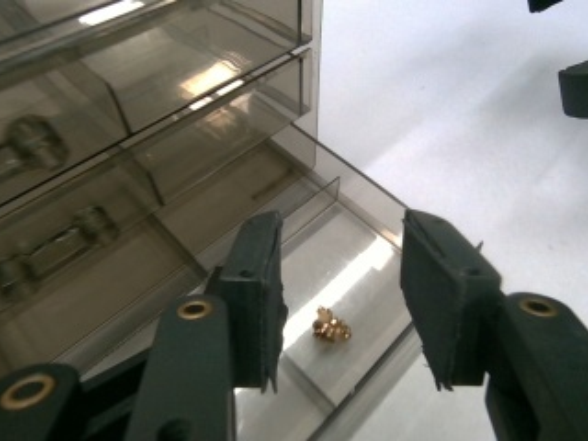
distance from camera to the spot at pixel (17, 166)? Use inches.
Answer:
3.9
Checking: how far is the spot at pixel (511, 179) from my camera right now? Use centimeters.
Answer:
20.6
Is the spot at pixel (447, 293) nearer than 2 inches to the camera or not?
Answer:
Nope
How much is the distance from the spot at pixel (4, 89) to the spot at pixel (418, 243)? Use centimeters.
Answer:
9.8
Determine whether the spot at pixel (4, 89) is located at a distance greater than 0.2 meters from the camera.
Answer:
Nope
